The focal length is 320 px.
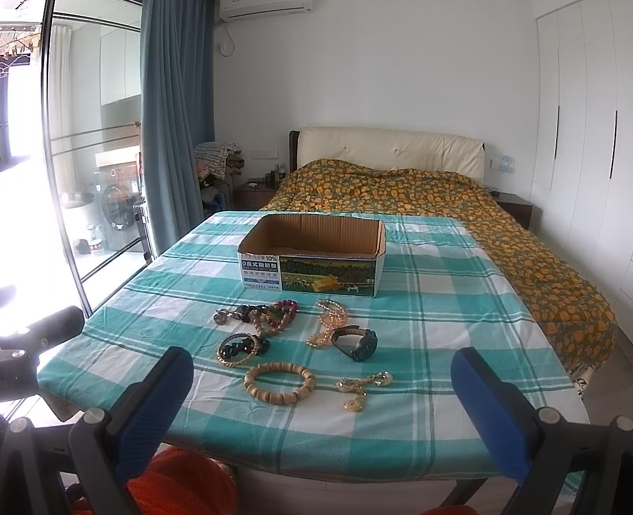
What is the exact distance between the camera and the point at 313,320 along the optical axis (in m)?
0.525

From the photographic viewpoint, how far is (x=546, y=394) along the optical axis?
1.058 ft

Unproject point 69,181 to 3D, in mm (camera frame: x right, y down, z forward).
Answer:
(-1759, -533, 1683)

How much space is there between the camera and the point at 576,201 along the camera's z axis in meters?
1.532

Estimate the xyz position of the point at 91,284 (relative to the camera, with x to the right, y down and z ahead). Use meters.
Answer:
(-1.423, 0.176, 1.613)

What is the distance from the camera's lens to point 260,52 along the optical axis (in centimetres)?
230.9

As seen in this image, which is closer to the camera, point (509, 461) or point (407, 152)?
point (509, 461)

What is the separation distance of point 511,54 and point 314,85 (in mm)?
1800

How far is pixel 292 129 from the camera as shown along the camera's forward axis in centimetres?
257.1

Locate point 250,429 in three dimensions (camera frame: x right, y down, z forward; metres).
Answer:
(-0.078, 0.201, 0.324)

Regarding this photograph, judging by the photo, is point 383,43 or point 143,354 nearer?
point 143,354

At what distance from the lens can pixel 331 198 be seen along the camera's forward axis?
2162mm

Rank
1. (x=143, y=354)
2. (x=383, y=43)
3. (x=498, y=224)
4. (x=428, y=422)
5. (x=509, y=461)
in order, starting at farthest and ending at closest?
(x=383, y=43) → (x=498, y=224) → (x=143, y=354) → (x=428, y=422) → (x=509, y=461)

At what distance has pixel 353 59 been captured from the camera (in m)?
2.232

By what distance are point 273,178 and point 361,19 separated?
5.405 feet

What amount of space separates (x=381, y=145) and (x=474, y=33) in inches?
54.29

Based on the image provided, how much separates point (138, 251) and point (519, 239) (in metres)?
2.601

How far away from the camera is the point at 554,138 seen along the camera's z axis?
1.776 meters

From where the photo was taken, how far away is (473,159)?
232.7cm

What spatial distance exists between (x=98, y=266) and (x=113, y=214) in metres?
0.599

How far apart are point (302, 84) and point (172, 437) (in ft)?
8.782

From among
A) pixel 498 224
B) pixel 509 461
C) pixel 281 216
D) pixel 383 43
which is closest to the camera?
pixel 509 461

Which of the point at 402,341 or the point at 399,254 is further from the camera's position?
the point at 399,254
